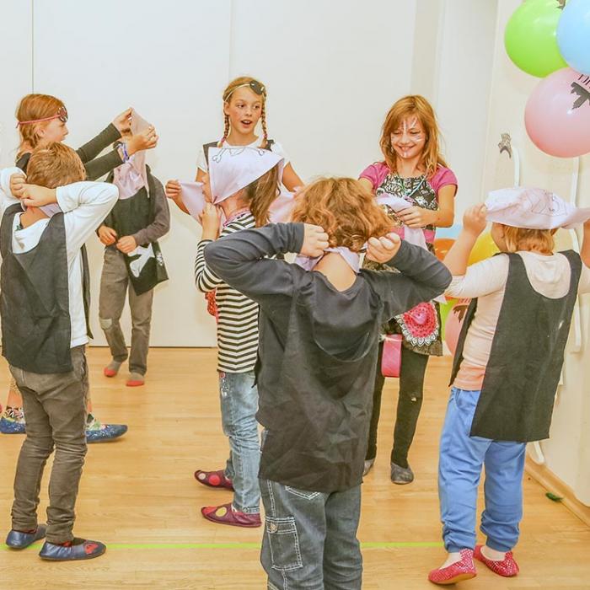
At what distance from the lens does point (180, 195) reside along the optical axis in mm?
3049

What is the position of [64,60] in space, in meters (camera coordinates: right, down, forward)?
(-1.39, -1.42, 5.23)

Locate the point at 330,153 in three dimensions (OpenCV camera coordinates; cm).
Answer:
(23, -92, 564)

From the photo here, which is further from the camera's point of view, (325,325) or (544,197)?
(544,197)

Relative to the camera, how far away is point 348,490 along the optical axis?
2.14 m

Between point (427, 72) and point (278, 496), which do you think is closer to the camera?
point (278, 496)

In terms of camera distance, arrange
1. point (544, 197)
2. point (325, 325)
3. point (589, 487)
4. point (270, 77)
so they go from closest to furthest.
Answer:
point (325, 325) → point (544, 197) → point (589, 487) → point (270, 77)

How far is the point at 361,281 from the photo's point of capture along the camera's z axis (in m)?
2.08

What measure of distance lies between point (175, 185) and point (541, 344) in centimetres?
133

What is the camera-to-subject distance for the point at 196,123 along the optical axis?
540 cm

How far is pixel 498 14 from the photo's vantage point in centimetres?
408

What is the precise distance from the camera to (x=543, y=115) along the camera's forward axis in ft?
7.94

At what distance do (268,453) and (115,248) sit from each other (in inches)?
115

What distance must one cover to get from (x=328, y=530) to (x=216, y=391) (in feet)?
8.52

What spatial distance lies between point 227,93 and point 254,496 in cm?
161

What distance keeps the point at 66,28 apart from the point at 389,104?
6.87 ft

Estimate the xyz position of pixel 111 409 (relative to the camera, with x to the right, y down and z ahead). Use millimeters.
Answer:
(-911, 567, 4305)

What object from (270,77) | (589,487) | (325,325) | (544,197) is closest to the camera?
(325,325)

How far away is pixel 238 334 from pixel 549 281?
39.1 inches

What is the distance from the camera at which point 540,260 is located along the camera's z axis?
2.56 m

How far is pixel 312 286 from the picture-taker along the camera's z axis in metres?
2.01

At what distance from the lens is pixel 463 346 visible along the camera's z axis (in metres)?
2.73

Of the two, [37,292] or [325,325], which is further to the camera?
[37,292]
